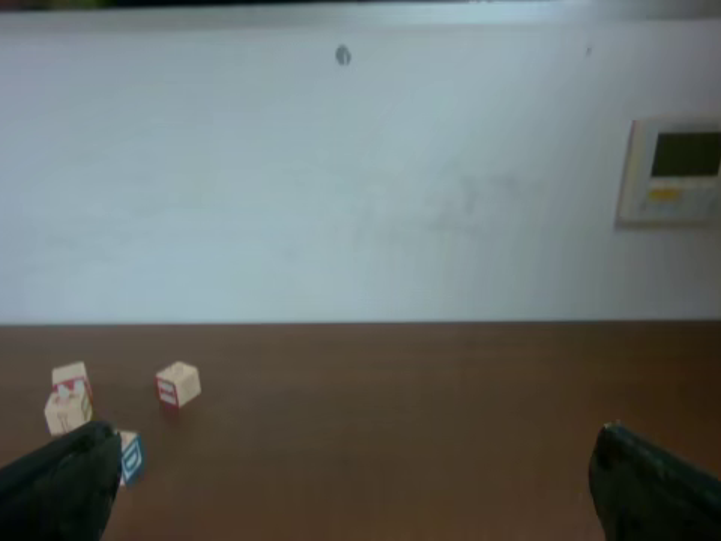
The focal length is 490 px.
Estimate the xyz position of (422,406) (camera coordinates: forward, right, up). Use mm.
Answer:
(493, 63, -137)

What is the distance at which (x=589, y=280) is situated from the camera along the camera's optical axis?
65.7 centimetres

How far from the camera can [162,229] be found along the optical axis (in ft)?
2.08

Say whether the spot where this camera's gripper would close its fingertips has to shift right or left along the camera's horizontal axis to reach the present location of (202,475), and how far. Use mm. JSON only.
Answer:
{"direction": "left", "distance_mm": 131}

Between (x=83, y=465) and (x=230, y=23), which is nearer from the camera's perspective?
(x=83, y=465)

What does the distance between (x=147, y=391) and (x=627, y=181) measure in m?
0.61

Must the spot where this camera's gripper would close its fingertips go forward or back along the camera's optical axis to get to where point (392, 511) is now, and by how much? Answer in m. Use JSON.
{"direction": "forward", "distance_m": 0.276}

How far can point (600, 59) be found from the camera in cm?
56.0

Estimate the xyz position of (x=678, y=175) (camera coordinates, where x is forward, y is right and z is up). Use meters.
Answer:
(0.601, 0.392, 0.117)

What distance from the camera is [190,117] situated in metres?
0.58

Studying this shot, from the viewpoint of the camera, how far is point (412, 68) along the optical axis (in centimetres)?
56.3

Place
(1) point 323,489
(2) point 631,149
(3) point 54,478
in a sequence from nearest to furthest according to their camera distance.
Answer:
(3) point 54,478 < (1) point 323,489 < (2) point 631,149

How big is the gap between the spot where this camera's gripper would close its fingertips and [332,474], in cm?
34.0

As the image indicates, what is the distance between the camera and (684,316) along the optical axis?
0.68 meters

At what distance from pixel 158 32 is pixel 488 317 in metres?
0.55

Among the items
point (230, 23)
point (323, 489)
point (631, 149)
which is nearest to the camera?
point (323, 489)

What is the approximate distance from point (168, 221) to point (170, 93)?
15.8cm

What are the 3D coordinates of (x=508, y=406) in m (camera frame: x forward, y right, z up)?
(0.492, 0.149, -0.137)

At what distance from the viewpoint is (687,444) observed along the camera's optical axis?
43.9 cm

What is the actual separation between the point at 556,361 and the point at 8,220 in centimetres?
71.6

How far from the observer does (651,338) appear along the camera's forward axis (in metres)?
0.62

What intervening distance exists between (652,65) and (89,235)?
725 mm

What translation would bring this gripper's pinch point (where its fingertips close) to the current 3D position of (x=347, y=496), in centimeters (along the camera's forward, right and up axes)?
(28.8, -0.8, -14.4)

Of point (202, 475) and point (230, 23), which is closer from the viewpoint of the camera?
point (202, 475)

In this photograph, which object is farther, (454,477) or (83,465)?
(454,477)

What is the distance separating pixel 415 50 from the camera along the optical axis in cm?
55.7

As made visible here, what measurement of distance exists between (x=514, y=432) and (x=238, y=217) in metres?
0.41
